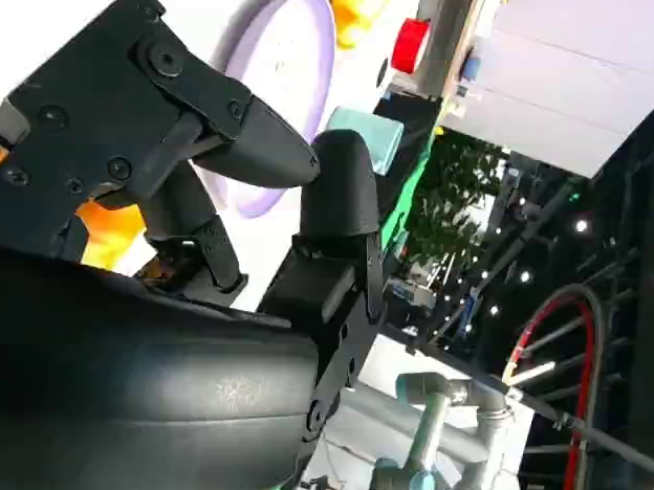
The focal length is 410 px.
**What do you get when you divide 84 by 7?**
Dividing 84 by 7 gives 12.

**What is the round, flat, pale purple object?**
A plate

**How far is the plate seen at (289, 56) to pixel (494, 74)? Roughly is fine. Spell it out.**
Seven feet.

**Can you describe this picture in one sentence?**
A black robotic gripper reaches over a white surface holding a few colorful objects, with a robot arm, a leafy plant and dark scaffolding with lights in the background.

